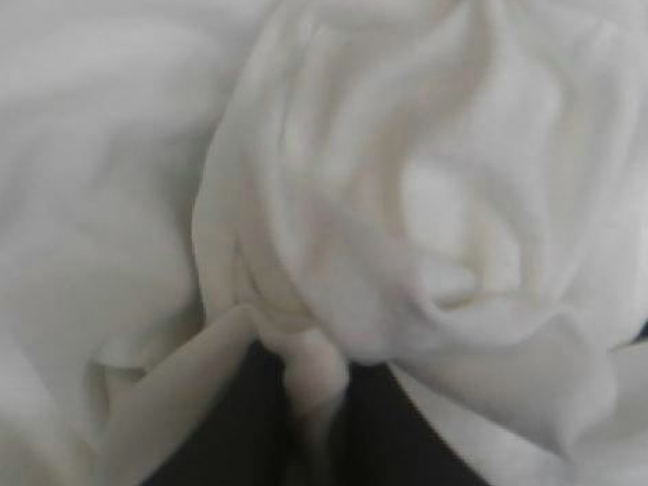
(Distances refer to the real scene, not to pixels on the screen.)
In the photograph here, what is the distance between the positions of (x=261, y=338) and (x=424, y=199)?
35mm

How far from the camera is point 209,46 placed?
0.121 metres

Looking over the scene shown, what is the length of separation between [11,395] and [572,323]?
0.101 metres

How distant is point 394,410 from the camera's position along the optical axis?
0.311ft

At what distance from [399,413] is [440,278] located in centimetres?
2.5

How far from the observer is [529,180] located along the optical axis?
0.377ft

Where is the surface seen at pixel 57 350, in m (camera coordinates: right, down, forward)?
(-0.049, 0.020, 0.126)

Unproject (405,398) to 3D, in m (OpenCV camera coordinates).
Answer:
(0.012, 0.022, 0.099)

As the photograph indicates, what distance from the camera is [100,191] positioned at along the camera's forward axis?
0.124 metres

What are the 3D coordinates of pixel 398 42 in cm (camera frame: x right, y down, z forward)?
(1.3, -3.5, 11.7)

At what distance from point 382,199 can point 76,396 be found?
2.62 inches

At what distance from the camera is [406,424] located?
0.300 ft

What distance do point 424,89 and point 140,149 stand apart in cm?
5.2

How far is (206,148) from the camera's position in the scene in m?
0.126

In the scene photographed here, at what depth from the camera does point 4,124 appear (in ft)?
0.381

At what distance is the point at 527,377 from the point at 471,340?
0.041 ft

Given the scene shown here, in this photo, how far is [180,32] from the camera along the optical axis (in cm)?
11.9

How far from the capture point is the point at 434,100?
0.114 metres
